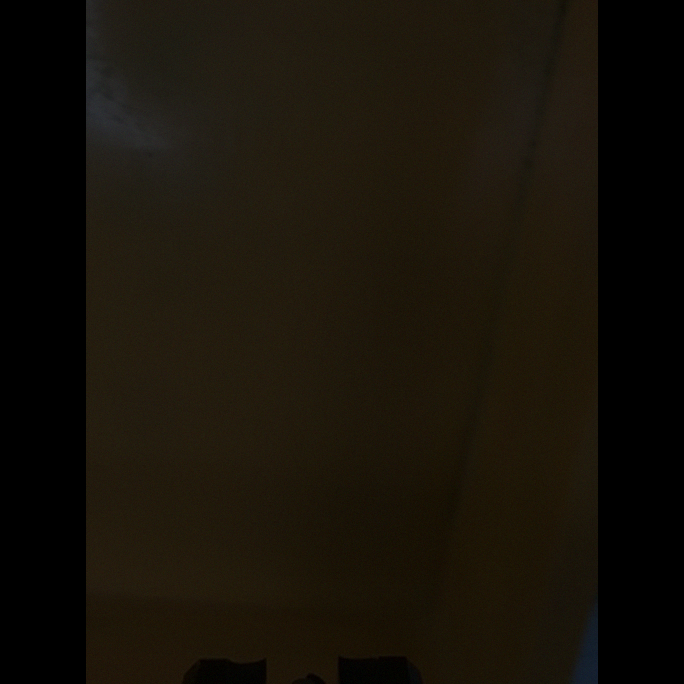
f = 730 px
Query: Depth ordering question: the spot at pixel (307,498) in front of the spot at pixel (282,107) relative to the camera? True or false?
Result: False
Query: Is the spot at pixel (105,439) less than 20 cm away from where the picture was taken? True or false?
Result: False
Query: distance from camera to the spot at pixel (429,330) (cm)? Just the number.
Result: 25.1
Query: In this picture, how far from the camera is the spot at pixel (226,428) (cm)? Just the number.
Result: 24.9
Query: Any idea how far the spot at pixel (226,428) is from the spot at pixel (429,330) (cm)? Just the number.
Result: 7.8
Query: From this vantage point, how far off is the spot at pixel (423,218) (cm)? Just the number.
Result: 24.1
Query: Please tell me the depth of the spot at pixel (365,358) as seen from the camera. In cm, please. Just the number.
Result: 25.0
